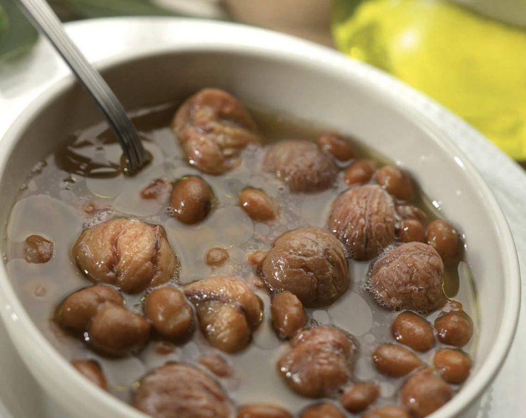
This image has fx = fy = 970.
Guess how far the point at (171, 49) is from the lens.
a. 51.5 centimeters
b. 30.6 centimeters
b
How far is the brown bean at (85, 306) from where the picture was taken?
a. 23.4 centimeters
b. 37.2 centimeters
c. 14.7 centimeters
d. 9.2 centimeters
a
Tell me the distance between the camera and the cooked chestnut in broth at (126, 255).
a. 38.2 centimeters
b. 24.7 centimeters
b
The point at (289, 318) closer than 30 centimeters to the lens?
a. No
b. Yes
b
Depth to the point at (329, 341), please.
a. 23.8 centimeters
b. 37.4 centimeters
a
Is the point at (105, 265) less than 10 centimeters out from the lens?
a. Yes
b. No
b
